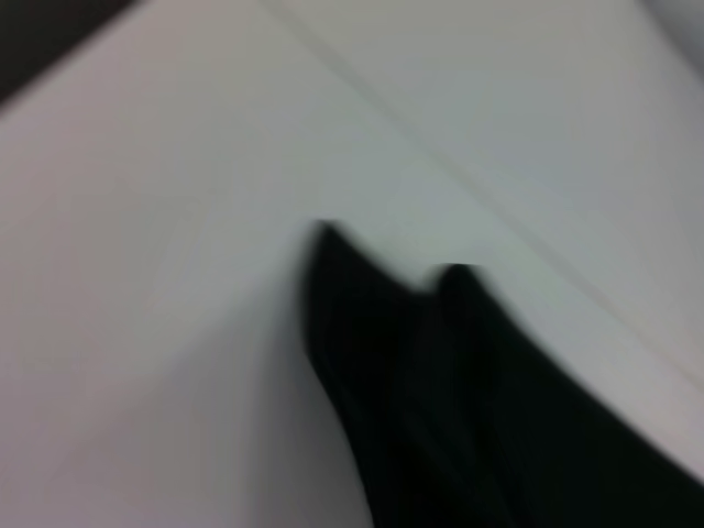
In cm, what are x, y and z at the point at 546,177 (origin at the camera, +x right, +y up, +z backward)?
(13.3, 6.0, -44.5)

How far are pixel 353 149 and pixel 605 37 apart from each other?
17.93 inches

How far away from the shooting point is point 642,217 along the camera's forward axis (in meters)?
0.51

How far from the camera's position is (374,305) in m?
0.28

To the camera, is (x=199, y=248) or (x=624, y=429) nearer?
(x=199, y=248)

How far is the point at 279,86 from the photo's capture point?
12.44 inches

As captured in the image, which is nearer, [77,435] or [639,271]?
[77,435]

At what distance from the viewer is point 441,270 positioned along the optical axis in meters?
0.33

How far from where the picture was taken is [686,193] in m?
0.60

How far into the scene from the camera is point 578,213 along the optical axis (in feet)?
1.47

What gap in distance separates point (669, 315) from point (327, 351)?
30.6 cm

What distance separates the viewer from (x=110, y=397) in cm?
19.4

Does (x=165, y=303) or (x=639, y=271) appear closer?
(x=165, y=303)

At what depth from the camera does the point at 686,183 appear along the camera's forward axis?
611 mm

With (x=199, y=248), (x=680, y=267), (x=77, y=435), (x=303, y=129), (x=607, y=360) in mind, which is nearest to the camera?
(x=77, y=435)

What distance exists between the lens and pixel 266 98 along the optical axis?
1.004ft

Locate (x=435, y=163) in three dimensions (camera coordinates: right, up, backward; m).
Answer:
(0.050, 0.058, -0.369)

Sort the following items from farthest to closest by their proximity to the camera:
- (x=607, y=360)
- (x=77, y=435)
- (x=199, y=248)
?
(x=607, y=360) > (x=199, y=248) > (x=77, y=435)

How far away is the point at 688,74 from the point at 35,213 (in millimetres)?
800

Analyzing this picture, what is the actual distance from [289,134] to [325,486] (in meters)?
0.16

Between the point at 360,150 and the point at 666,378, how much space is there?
24.1 cm

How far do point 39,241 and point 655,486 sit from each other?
12.12 inches

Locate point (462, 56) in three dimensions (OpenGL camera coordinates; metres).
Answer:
(0.079, 0.143, -0.454)
